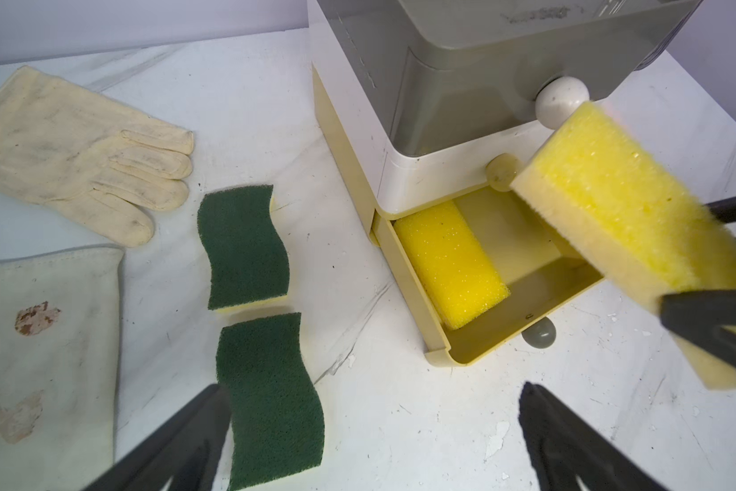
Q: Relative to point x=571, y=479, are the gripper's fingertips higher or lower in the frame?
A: Higher.
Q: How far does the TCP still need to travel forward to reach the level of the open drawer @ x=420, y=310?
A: About 0.148 metres.
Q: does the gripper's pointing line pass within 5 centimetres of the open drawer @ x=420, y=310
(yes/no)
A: No.
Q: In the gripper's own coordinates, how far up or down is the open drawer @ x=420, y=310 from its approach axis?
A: 0.094 metres down.
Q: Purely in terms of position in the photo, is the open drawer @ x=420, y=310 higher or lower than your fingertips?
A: Higher.
